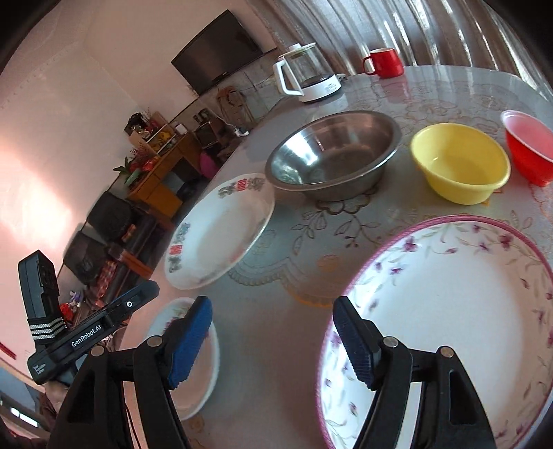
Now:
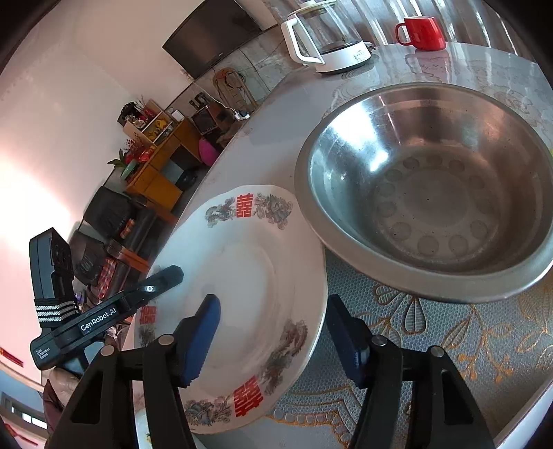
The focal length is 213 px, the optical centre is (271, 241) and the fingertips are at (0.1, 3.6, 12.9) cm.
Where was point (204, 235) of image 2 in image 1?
[216, 204]
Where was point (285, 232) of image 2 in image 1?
[261, 192]
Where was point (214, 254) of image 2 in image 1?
[222, 215]
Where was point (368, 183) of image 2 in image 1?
[307, 171]
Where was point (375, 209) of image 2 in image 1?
[308, 182]
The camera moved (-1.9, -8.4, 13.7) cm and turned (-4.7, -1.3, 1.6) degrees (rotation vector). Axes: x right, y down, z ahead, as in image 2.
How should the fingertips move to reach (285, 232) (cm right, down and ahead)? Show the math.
Match in image 1: (261, 192)
Lens distortion: small
Without the rotation = (261, 192) rotated by (4.7, 1.3, -1.6) degrees = (264, 174)
Disparity in y = 174 - 232 = -58 px
Pixels from centre = 174 - 241 = -67 px
Depth = (focal length * move down - pixels from centre * move ahead) / disparity = (213 * (-8.4) - (-67) * 13.7) / (-58) = (-1789.2 - (-917.9)) / (-58) = -871.3 / (-58) = 15.0 cm
Right of the camera = (x - centre x) * depth / focal length = (285 - 271) * 15.0 / 213 = 1.0 cm
Down from the camera = (y - centre y) * depth / focal length = (232 - 241) * 15.0 / 213 = -0.6 cm
Offset = (right, down, depth) - fingertips = (1.0, -0.6, 15.0) - (0.1, 3.6, 12.9) = (0.9, -4.2, 2.1) cm
If I closed now, would that point be between the fingertips? no
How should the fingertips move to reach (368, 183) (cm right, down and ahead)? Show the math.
Match in image 1: (307, 171)
Lens distortion: too large to triangulate
Estimated depth ≈ 14.4 cm
Right of the camera ≈ 7.3 cm
Down from the camera ≈ -4.4 cm
Offset = (right, down, depth) - fingertips = (7.3, -4.4, 14.4) - (0.1, 3.6, 12.9) = (7.2, -8.0, 1.5) cm
If I closed now, would that point be between the fingertips? no
